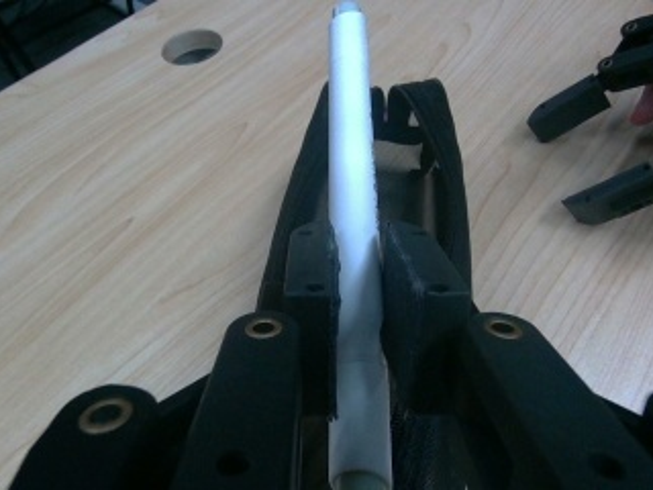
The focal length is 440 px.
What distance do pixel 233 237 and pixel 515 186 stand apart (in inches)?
6.38

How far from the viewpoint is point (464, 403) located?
75mm

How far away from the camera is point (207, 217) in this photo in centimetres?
25.5

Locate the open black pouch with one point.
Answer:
(435,162)

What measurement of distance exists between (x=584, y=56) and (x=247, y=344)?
35.1 centimetres

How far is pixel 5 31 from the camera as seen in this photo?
1.006 m

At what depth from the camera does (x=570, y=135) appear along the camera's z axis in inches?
10.82

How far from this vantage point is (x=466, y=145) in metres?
0.275

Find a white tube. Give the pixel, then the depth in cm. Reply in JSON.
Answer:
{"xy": [352, 154], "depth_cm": 11.6}

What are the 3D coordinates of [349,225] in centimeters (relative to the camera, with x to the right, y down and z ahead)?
(0.5, -0.5, 10.6)

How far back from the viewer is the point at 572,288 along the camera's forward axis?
0.217 m

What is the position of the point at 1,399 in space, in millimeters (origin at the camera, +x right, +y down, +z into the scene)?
(-152, 72, 202)

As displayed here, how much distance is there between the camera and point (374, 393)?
0.300 feet

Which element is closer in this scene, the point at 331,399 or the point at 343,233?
the point at 331,399

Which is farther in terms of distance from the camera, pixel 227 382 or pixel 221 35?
pixel 221 35

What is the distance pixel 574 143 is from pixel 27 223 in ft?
1.095

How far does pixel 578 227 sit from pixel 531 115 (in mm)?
73

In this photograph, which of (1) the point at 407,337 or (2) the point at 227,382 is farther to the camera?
(1) the point at 407,337

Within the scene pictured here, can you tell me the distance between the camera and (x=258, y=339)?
0.230 feet
